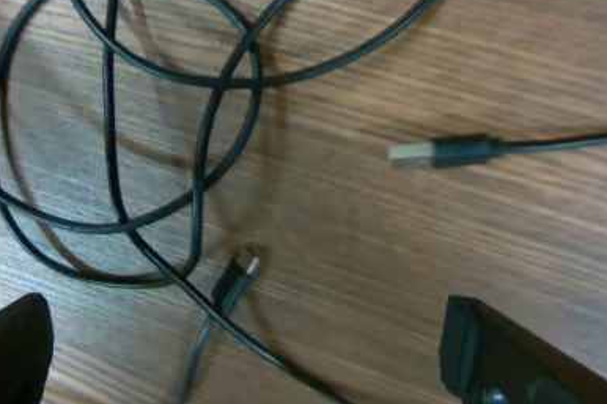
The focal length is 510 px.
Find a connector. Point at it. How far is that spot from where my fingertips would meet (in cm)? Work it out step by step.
Where the fingertips would meet: at (253, 321), depth ≈ 9.5 cm
Connector: at (467, 150), depth ≈ 15.5 cm
Ahead = object depth - fingertip depth = 15.5 - 9.5 = 6.0 cm
Right of the fingertips ≈ 6.5 cm
Down from the fingertips ≈ -3.0 cm
Straight-line distance = √(ahead² + right² + down²) = √(6.0² + 6.5² + (-3.0)²) = 9.3 cm
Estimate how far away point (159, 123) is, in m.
0.184
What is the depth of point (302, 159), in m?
0.173
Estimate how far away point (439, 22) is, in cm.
15.5
